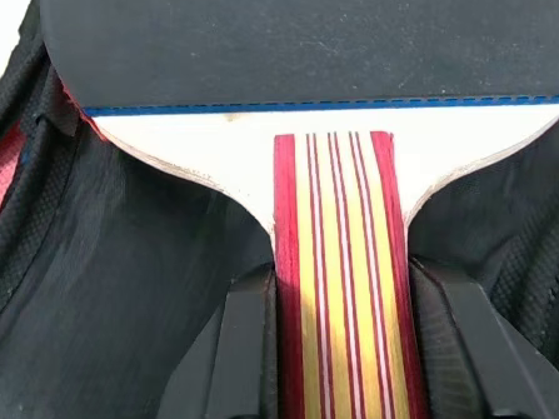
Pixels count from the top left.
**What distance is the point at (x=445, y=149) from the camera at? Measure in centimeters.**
10.8 centimeters, roughly.

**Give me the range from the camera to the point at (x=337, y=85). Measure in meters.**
It's about 0.114 meters away.

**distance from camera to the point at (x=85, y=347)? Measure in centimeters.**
Somewhere near 10.8 centimeters.

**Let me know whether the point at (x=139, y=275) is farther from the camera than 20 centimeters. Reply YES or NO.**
NO

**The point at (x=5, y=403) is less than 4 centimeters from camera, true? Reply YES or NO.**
NO

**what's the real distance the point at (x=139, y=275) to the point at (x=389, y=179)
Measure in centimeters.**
Approximately 6.1 centimeters.

